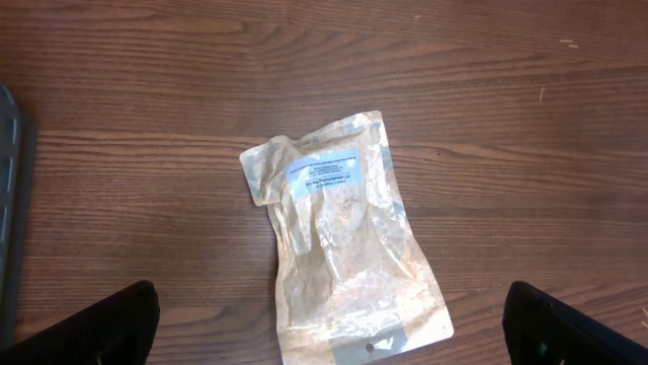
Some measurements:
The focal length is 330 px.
closest to cam between pixel [492, 304] and pixel [576, 45]?
Answer: pixel [492, 304]
depth of pixel [308, 130]
Answer: about 0.342m
For pixel [89, 153] and pixel [426, 254], which is farther from the camera?
Answer: pixel [426, 254]
